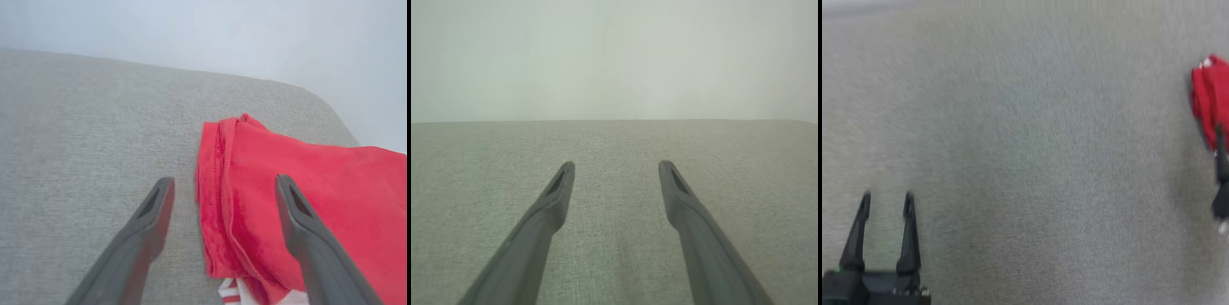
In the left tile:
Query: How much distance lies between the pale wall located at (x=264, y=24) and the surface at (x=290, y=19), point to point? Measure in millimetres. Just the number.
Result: 49
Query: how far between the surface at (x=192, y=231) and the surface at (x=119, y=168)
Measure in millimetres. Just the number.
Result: 76
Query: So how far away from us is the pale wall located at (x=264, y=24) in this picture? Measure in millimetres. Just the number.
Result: 466
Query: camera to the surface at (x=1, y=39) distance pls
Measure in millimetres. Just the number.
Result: 468
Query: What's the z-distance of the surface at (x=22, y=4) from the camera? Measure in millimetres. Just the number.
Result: 436
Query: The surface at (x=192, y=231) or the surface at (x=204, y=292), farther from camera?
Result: surface at (x=192, y=231)
